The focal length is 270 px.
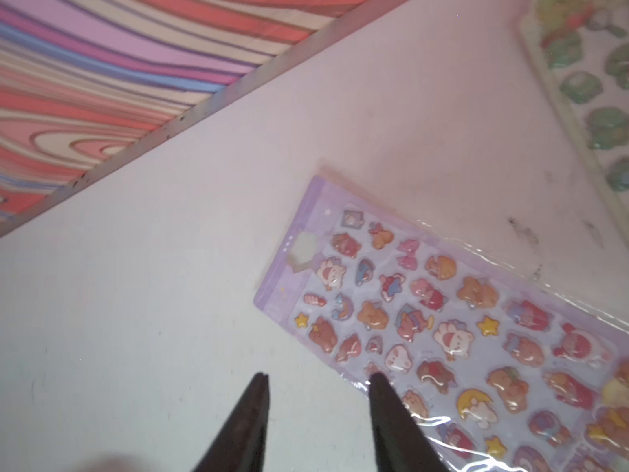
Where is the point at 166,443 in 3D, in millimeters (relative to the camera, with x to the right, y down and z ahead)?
(-119, 157, 226)

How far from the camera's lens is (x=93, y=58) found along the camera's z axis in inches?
8.88

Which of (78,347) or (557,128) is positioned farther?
(78,347)

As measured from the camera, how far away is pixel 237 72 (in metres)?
0.256

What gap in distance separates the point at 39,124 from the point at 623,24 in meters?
0.456

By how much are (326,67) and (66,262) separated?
35.7cm

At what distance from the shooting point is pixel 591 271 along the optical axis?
127 millimetres

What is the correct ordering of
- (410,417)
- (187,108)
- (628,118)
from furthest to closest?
(187,108), (628,118), (410,417)

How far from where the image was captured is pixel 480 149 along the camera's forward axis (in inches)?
6.04

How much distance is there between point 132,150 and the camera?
32.0cm

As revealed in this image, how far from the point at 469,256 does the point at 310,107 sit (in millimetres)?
147

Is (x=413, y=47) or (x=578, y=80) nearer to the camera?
(x=578, y=80)

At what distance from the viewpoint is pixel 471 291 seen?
14.7cm

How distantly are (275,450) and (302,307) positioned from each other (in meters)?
0.089

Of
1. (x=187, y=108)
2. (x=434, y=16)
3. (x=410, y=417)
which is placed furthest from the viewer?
(x=187, y=108)

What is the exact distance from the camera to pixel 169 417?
22.8cm

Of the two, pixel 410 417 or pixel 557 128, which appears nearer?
pixel 410 417

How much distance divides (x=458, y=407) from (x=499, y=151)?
0.130m

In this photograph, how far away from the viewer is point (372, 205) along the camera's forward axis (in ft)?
0.578

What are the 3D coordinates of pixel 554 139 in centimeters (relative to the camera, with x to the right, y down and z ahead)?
(12.4, -4.7, 13.9)

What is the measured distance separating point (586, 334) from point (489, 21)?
16.7 centimetres

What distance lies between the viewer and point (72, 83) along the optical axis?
9.55 inches

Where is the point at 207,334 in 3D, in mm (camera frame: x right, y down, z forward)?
(-85, 74, 222)
